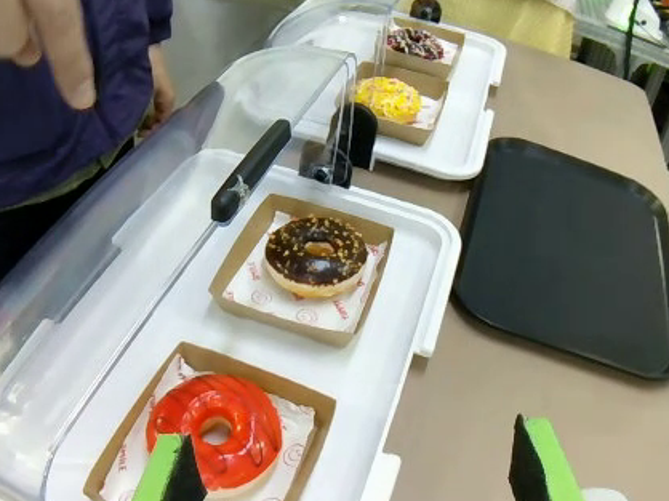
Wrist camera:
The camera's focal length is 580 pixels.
**Question:** Which side of the chocolate donut at (316,255), right or left in the camera view, faces away from the red donut at (208,400)?
**Answer:** right

**Question:** With y measured upward from the image's bottom edge, is the y of the chocolate donut at (316,255) greater than the y of the red donut at (208,400)?
**Answer:** yes

